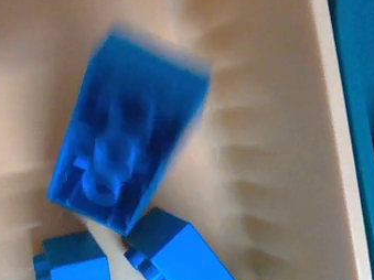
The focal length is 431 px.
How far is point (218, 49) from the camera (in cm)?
15.5
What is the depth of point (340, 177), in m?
0.126
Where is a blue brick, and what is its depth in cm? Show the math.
Position in the image: (129, 144)
Opposite edges: (74, 109), (173, 155)
Apparent span = √((173 − 74)² + (155 − 109)²) = 109 px
Physical span ≈ 3.4 cm
Depth = focal length × physical span / apparent span = 431 × 3.4 / 109 = 13.4 cm
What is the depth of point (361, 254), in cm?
13.0
